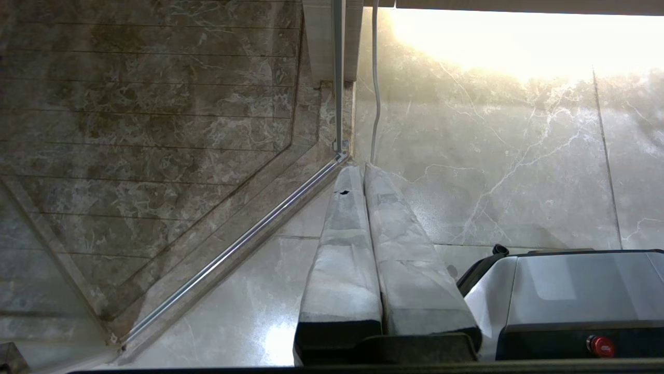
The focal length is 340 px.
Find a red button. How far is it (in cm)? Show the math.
Location: (603, 348)
Endpoints: (588, 346), (614, 346)
Size in pixels = 614 - 588 = 26 px
Physical size: about 3.1 cm
Distance = focal length * physical size / size in pixels = 340 * 3.1 / 26 = 40.5 cm
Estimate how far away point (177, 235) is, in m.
0.667
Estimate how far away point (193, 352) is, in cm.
62.2
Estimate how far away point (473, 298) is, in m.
0.421
